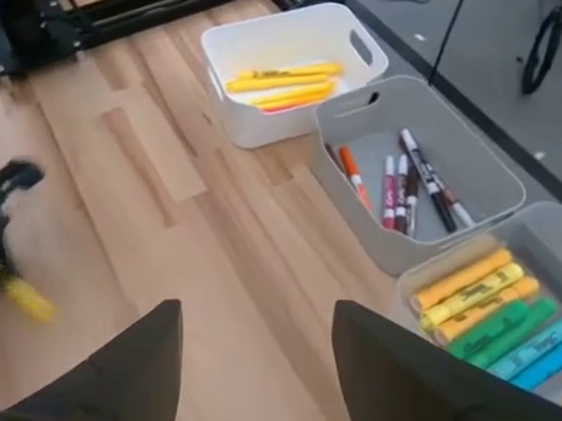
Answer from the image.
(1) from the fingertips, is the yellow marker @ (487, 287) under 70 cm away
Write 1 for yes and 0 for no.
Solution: 1
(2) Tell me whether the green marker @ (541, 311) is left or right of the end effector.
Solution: Right
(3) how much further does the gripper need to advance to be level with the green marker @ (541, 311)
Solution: About 28.9 cm
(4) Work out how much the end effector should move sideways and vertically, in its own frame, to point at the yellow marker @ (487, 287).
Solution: 25.0 cm to the right, then 14.4 cm down
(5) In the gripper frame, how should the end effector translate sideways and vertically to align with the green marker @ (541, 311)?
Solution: 29.5 cm to the right, then 16.0 cm down
